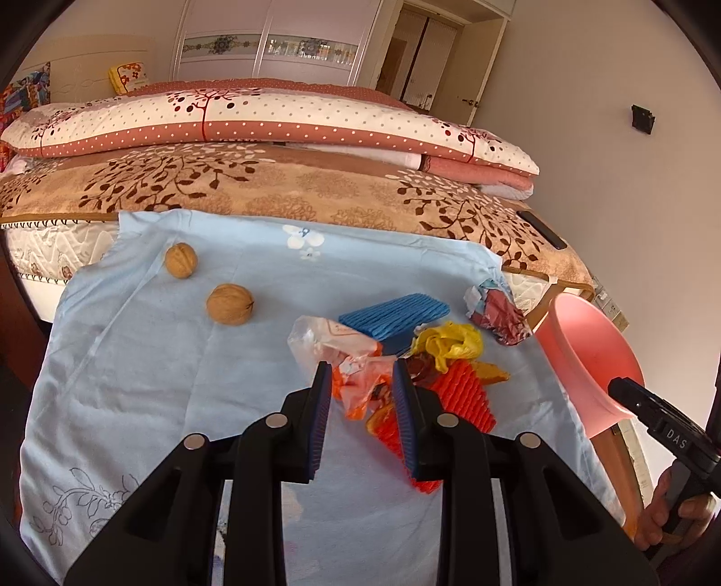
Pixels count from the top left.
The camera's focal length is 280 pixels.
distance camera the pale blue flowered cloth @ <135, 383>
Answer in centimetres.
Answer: ~14.4 centimetres
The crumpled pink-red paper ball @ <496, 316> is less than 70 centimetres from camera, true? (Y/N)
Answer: Y
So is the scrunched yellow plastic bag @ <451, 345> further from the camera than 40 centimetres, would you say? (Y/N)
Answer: N
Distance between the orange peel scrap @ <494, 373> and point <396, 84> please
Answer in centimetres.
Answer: ~363.0 centimetres
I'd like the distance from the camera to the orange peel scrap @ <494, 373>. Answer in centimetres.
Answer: ~21.8 centimetres
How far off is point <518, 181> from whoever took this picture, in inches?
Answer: ~25.2 inches
